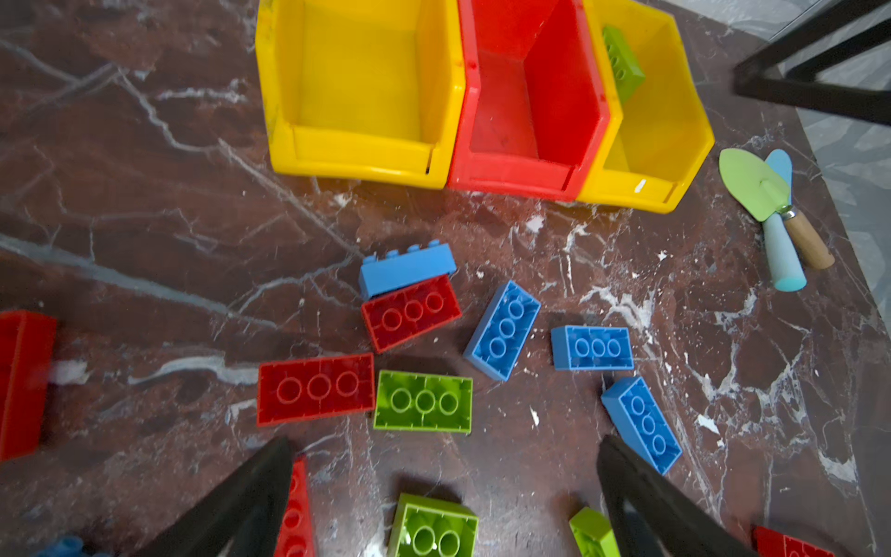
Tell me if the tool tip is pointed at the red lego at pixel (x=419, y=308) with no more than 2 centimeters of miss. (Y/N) N
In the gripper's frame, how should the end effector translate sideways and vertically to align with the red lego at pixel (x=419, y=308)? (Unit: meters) Left by 0.015 meters and down by 0.028 meters
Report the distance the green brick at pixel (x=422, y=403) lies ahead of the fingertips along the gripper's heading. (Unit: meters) About 0.090 meters
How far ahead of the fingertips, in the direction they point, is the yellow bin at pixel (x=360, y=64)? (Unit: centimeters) About 26.4 centimeters
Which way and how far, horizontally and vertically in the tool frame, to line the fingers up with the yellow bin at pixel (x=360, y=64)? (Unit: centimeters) Left by 7.0 centimeters and up by 12.1 centimeters
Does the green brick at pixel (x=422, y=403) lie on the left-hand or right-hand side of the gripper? Left
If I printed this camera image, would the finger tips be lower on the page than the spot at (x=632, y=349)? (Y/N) Y
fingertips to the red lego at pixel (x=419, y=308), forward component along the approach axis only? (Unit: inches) About 4.9 inches
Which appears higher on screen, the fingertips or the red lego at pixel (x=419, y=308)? The red lego at pixel (x=419, y=308)
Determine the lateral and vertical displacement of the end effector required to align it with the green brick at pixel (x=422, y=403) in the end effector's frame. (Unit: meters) Left by 0.012 meters and down by 0.075 meters
